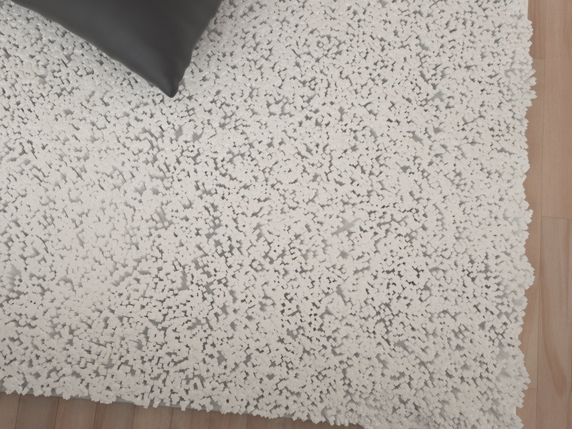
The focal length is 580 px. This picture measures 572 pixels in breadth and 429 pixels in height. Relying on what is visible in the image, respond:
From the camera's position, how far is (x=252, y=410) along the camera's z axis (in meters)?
1.37

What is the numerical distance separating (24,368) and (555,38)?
1.54 meters

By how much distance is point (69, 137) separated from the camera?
1.36m

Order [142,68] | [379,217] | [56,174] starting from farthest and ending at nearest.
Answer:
1. [379,217]
2. [56,174]
3. [142,68]

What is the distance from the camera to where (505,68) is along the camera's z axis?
58.0 inches

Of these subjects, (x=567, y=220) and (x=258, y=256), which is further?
(x=567, y=220)

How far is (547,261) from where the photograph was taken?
149 cm

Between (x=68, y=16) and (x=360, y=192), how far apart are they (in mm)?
787

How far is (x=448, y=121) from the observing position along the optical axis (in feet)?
4.75

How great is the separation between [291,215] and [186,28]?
0.49m

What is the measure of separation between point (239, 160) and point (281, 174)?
11cm

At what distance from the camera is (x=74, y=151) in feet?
4.45

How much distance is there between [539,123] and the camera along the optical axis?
1512mm

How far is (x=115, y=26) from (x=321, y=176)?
586 millimetres

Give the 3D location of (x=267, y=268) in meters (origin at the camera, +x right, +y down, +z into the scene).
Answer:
(-0.04, 0.12, 1.38)

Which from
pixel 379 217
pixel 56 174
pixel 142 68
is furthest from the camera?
pixel 379 217

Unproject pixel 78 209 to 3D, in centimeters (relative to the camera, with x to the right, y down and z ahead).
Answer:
(-49, -1, 135)

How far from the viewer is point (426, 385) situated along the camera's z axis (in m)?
1.41

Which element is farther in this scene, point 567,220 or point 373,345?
point 567,220

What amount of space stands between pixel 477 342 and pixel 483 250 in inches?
8.4

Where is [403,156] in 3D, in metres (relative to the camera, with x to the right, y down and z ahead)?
(0.29, -0.14, 1.43)

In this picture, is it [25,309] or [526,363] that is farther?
[526,363]

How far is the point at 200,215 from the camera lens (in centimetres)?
137
